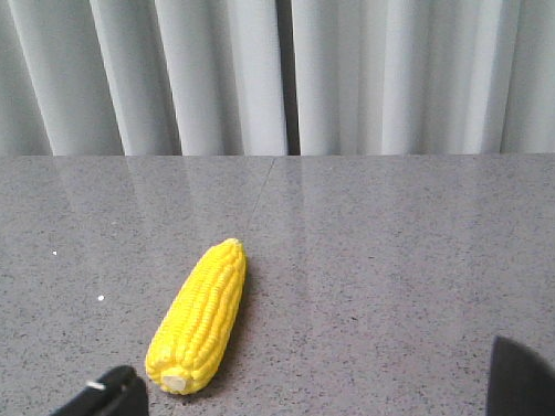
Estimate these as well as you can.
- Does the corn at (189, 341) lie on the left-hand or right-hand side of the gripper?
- The corn at (189, 341)? left.
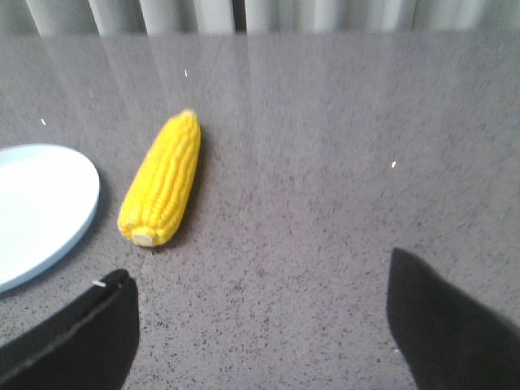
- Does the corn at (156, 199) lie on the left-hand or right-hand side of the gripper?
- The corn at (156, 199)? left.
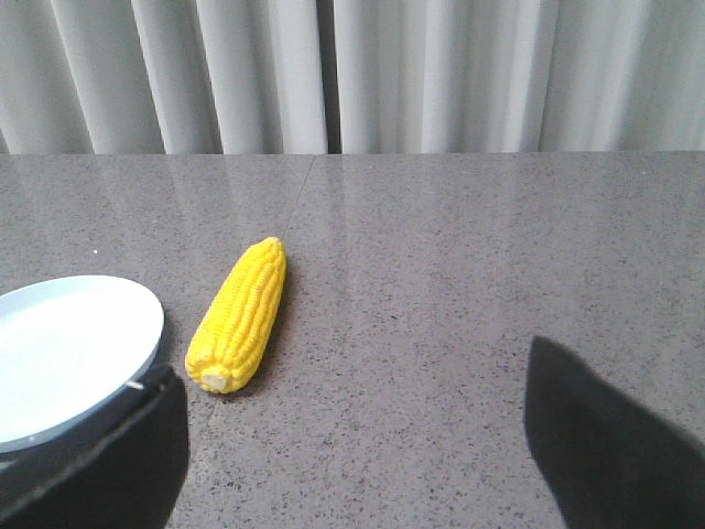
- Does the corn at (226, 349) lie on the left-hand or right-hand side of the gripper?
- The corn at (226, 349)? left.
